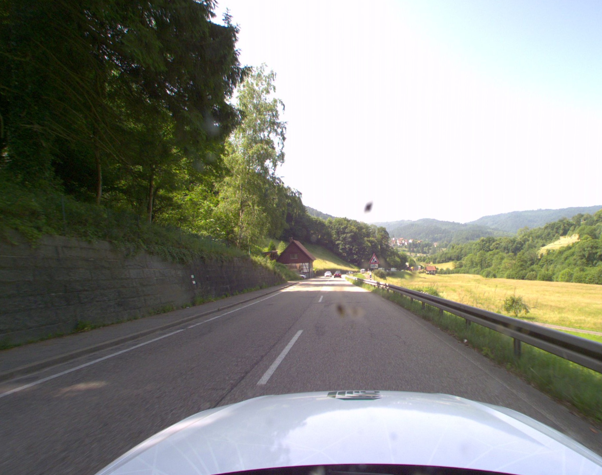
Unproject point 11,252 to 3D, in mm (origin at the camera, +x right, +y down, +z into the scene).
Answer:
(-5967, 375, 7778)

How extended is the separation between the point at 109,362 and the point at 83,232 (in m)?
5.53

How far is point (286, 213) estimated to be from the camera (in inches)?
1574

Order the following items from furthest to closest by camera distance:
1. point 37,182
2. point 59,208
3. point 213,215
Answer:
point 213,215 > point 37,182 > point 59,208

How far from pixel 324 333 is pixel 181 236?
11616mm

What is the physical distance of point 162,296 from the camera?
12584mm

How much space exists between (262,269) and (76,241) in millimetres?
20492

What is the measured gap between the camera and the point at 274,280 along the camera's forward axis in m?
34.5

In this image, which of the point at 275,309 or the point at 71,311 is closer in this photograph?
the point at 71,311

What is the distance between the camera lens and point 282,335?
7.66m

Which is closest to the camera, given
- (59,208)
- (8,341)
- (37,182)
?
(8,341)

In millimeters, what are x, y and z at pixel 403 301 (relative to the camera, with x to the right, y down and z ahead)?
(4356, 2660, 12822)

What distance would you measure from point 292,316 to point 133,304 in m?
4.95

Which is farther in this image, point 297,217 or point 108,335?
point 297,217

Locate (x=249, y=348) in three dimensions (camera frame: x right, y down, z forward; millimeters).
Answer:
(-980, 2197, 6445)

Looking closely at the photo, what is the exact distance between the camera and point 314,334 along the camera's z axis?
24.7 ft

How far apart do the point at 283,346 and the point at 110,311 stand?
6021mm

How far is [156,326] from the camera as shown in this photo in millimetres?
9222

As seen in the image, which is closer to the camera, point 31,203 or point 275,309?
point 31,203

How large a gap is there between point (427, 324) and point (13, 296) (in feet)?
30.9

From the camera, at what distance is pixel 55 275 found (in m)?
8.56

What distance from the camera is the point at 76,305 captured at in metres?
8.87

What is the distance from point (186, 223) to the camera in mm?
29612
